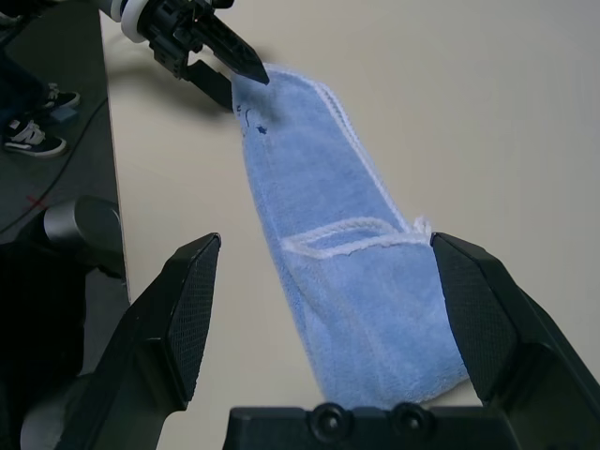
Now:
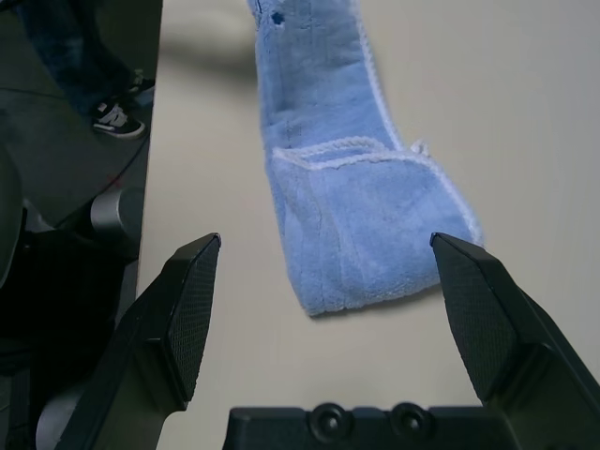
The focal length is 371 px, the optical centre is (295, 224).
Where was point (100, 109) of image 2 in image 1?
[13, 126]
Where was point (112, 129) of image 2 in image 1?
[29, 148]
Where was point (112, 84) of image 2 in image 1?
[23, 100]
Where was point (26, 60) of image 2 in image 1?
out of view
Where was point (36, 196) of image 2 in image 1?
out of view
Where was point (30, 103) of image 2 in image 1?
out of view
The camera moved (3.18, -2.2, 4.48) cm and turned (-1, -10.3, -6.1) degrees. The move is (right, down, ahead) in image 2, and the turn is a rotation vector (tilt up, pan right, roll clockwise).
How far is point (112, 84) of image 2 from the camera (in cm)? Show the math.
In image 1: (23, 100)
Lens distortion: small
Without the rotation = (23, 100) rotated by (1, 10.3, 6.1) degrees = (126, 83)
Shift in x = 126 − 112 = 14 px
Pixels from centre = 126 − 295 = -169 px
Depth = (focal length × move right − pixels from centre × move ahead) ÷ shift = (371 × 3.18 − (-169) × 4.48) ÷ 14 = (1179.78 − (-757.12)) ÷ 14 = 1936.9 ÷ 14 = 138.3 cm
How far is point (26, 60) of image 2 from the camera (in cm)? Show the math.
In image 1: out of view, so can't triangulate
Depth ≈ 176.6 cm
